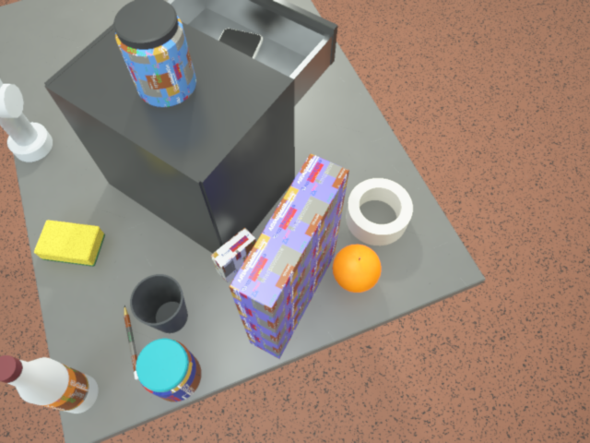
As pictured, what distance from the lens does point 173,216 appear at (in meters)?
0.849

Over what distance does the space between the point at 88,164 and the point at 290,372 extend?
1048mm

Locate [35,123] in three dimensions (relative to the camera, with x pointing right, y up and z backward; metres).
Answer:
(-0.531, 0.200, -0.984)

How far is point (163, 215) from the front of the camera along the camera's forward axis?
2.916ft

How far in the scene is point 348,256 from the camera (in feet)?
2.658

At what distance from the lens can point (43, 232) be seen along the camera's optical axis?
87.2cm

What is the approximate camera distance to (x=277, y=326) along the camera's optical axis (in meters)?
0.634

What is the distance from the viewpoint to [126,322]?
32.44 inches

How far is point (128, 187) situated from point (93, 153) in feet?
0.278

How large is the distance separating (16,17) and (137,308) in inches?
34.17

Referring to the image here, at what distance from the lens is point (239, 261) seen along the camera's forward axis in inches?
32.84

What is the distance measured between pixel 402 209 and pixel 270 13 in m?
0.403

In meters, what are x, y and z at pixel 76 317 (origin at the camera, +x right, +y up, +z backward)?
(-0.380, -0.166, -0.838)

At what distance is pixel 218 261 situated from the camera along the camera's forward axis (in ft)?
2.620

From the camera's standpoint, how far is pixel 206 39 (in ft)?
2.455

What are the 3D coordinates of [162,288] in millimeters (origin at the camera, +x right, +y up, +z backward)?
(-219, -111, -801)

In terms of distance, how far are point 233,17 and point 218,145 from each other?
344mm

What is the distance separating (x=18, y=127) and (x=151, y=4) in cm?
46.9
